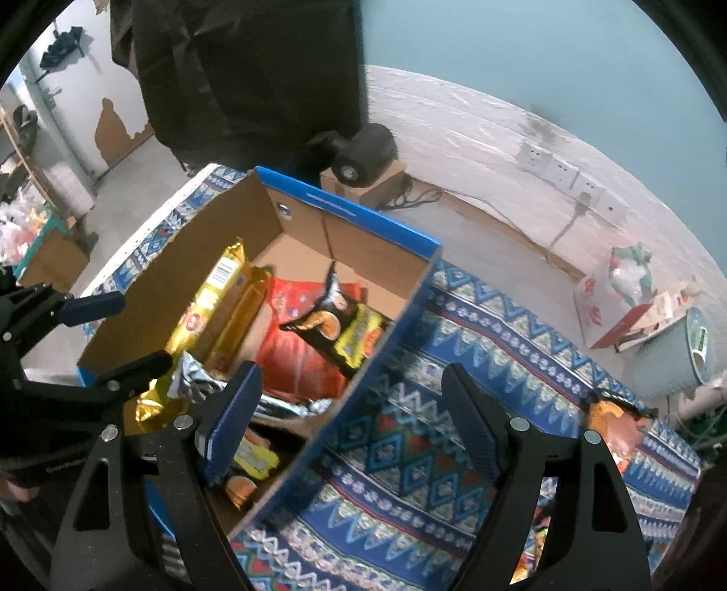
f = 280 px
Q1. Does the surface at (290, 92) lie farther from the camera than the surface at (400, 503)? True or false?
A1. true

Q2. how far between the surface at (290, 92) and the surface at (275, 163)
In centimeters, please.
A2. 20.2 centimeters

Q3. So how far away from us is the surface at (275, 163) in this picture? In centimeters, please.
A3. 67.5 centimeters

